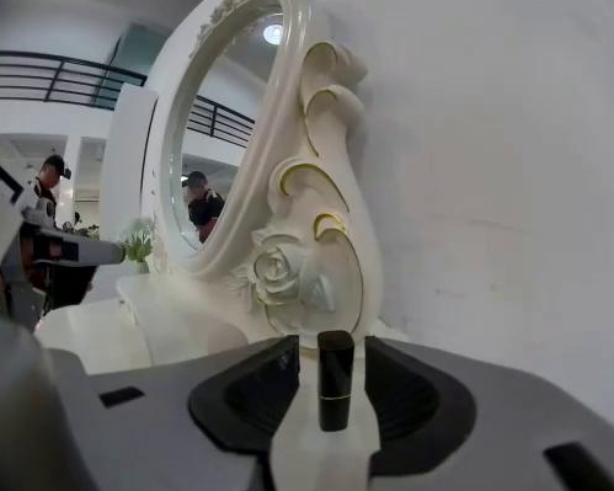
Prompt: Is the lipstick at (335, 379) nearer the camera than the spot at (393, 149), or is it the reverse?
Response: The lipstick at (335, 379).

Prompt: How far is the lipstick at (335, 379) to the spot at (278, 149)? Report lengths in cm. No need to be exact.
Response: 19 centimetres.

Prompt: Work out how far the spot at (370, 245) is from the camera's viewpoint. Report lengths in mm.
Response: 143 millimetres.

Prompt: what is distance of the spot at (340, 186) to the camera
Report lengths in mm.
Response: 143 millimetres.

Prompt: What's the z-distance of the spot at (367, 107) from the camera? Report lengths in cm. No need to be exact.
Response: 18 centimetres.

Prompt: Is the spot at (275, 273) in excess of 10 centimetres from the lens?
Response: Yes.

